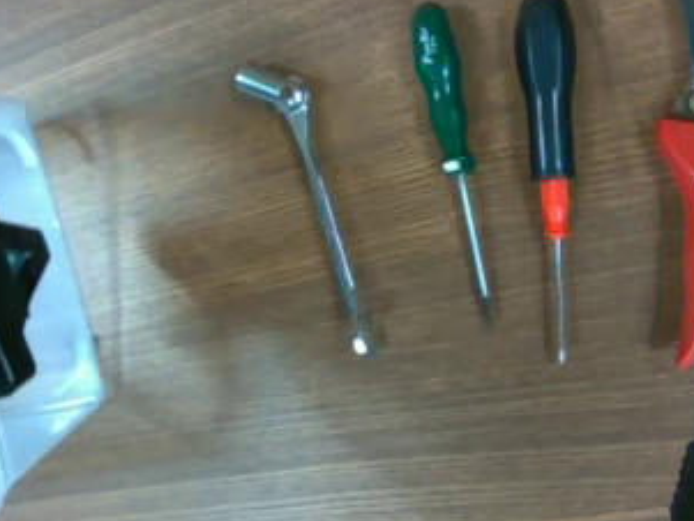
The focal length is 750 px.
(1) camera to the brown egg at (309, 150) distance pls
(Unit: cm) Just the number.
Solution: not in the image
(2) Can you see the tools?
Solution: yes
(3) Given 17 cm, is the surface at (328, 91) nearer the camera than that?
Solution: no
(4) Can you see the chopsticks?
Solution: no
(5) Please tell me the depth of the surface at (379, 35) as seen from the camera. (Unit: cm) Just the number.
Solution: 33.2
